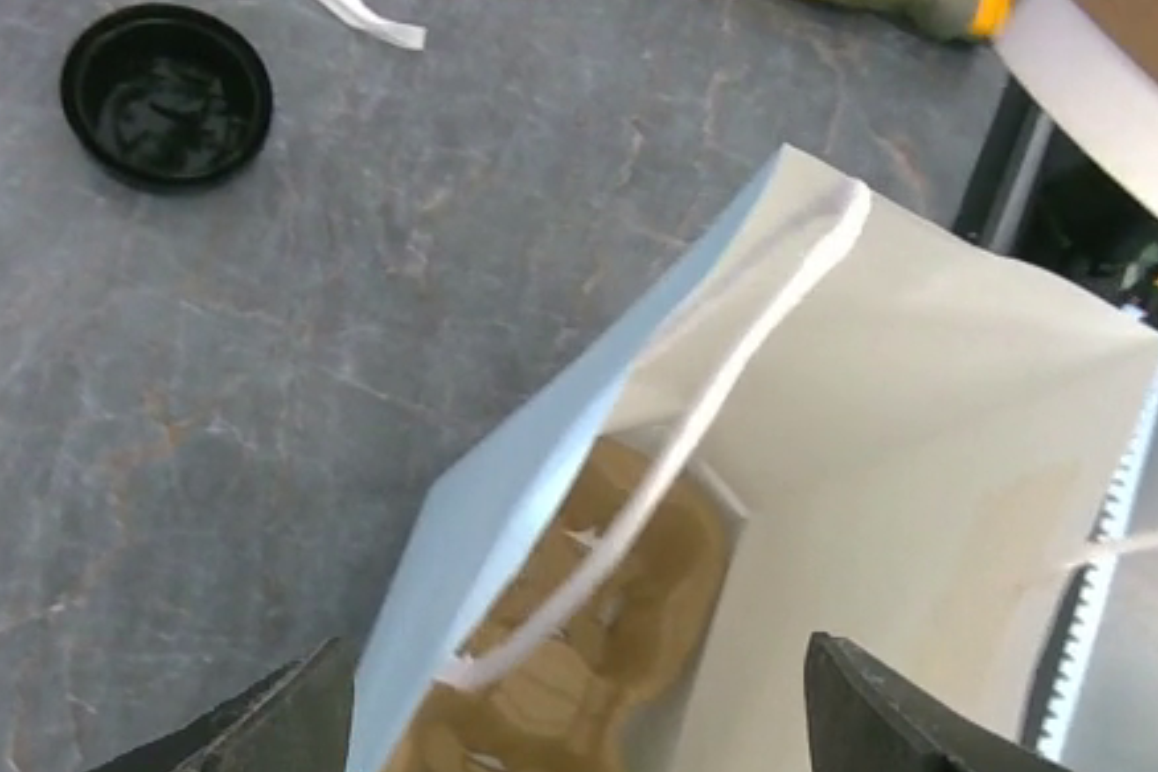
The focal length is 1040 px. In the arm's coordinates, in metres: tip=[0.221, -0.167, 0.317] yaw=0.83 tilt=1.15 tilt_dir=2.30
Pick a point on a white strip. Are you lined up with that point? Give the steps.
White strip: pixel (1085, 83)
Where the gripper would land, going straight down: (429, 760)
Offset right in the image ≈ 0.064 m
Offset up in the image ≈ 0.077 m
Image right, in the arm's axes = (cos(yaw), sin(yaw)) = (cos(0.83), sin(0.83)) = (0.675, 0.738)
Image up, in the arm's axes = (-sin(yaw), cos(yaw)) = (-0.738, 0.675)
Move = offset right × image right + offset up × image up = 0.064 × (0.675, 0.738) + 0.077 × (-0.738, 0.675) = (-0.014, 0.099) m
Target = tip + move = (0.221, -0.167) + (-0.014, 0.099) = (0.207, -0.068) m
Length of the move = √((-0.014)² + 0.099²) = 0.100 m
Lined up (within 0.02 m)? 0.100 ≥ 0.02, so no
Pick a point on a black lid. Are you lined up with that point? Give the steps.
Black lid: pixel (162, 83)
Where the gripper would land, going straight down: (429, 760)
Offset right in the image ≈ -0.134 m
Offset up in the image ≈ 0.306 m
Image right, in the arm's axes = (cos(yaw), sin(yaw)) = (cos(0.83), sin(0.83)) = (0.675, 0.738)
Image up, in the arm's axes = (-sin(yaw), cos(yaw)) = (-0.738, 0.675)
Move = offset right × image right + offset up × image up = -0.134 × (0.675, 0.738) + 0.306 × (-0.738, 0.675) = (-0.316, 0.108) m
Target = tip + move = (0.221, -0.167) + (-0.316, 0.108) = (-0.095, -0.059) m
Length of the move = √((-0.316)² + 0.108²) = 0.334 m
Lined up (within 0.02 m)? 0.334 ≥ 0.02, so no
